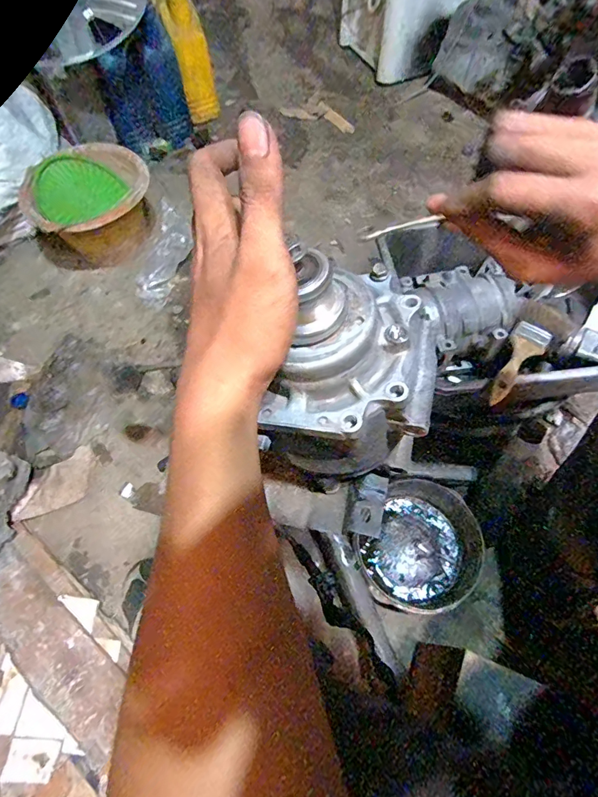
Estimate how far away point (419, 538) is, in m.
0.648
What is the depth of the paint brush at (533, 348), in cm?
57.0
